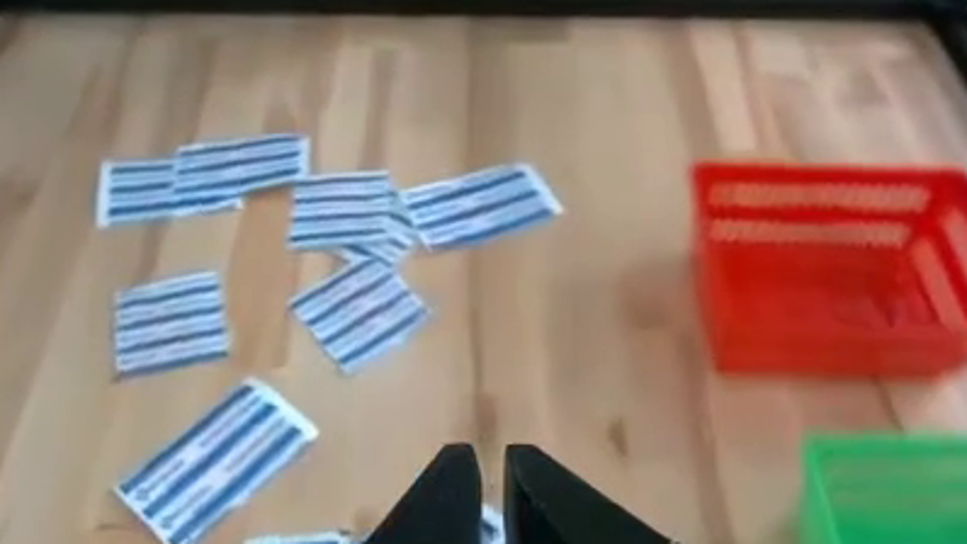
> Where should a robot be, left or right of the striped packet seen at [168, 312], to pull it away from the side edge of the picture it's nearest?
Right
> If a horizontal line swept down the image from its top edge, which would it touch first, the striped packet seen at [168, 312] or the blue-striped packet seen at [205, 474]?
The striped packet
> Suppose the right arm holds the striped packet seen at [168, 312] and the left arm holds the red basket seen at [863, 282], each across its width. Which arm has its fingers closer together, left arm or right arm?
Right arm
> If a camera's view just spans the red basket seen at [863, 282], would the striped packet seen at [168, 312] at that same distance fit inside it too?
Yes
